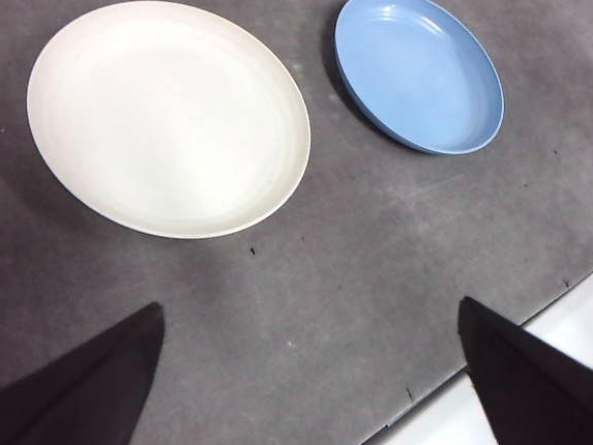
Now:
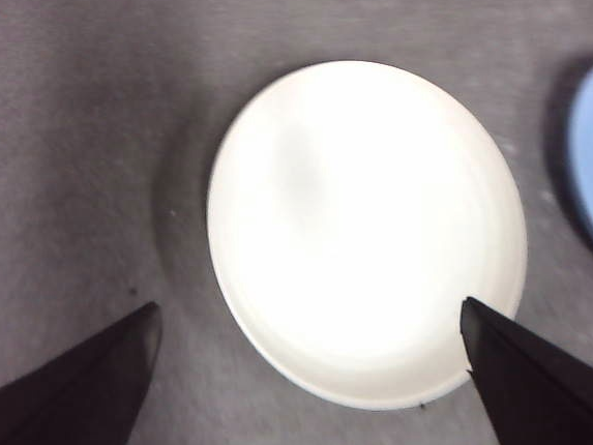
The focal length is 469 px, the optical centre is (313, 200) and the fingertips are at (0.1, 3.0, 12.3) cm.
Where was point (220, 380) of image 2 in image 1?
[64, 251]
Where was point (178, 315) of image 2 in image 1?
[19, 204]
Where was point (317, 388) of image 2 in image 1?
[153, 231]
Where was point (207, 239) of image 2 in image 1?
[37, 147]
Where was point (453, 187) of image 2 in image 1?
[252, 94]
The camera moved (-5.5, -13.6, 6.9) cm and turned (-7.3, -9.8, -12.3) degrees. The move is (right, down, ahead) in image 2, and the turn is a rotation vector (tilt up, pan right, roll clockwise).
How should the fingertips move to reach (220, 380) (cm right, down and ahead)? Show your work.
Match in image 1: (64, 251)
Lens distortion: small
Without the rotation = (64, 251) rotated by (7.3, 9.8, 12.3) degrees = (160, 148)
Disparity in y = 148 − 380 = -232 px
Pixels from centre = 148 − 200 = -52 px
Depth = (focal length × move down − pixels from centre × move ahead) / disparity = (469 × (-13.6) − (-52) × 6.9) / (-232) = (-6378.4 − (-358.8)) / (-232) = -6019.6 / (-232) = 25.9 cm
Right of the camera = (x − centre x) × depth / focal length = (220 − 313) × 25.9 / 469 = -5.1 cm
Down from the camera = (y − centre y) × depth / focal length = (380 − 200) × 25.9 / 469 = 9.9 cm
From the fingertips = (right, down, depth) − fingertips = (-5.1, 9.9, 25.9) − (0.1, 3.0, 12.3) = (-5.2, 6.9, 13.6) cm
Would the fingertips close on that exact spot? no
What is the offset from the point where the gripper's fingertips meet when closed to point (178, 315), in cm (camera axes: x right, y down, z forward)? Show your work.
Match in image 1: (19, 204)
Lens distortion: small
Without the rotation = (19, 204) rotated by (7.3, 9.8, 12.3) degrees = (129, 96)
Disparity in y = 96 − 315 = -219 px
Pixels from centre = 96 − 200 = -104 px
Depth = (focal length × move down − pixels from centre × move ahead) / disparity = (469 × (-13.6) − (-104) × 6.9) / (-219) = (-6378.4 − (-717.6)) / (-219) = -5660.8 / (-219) = 25.8 cm
Right of the camera = (x − centre x) × depth / focal length = (178 − 313) × 25.8 / 469 = -7.4 cm
Down from the camera = (y − centre y) × depth / focal length = (315 − 200) × 25.8 / 469 = 6.3 cm
From the fingertips = (right, down, depth) − fingertips = (-7.4, 6.3, 25.8) − (0.1, 3.0, 12.3) = (-7.5, 3.3, 13.5) cm
Would the fingertips close on that exact spot? no
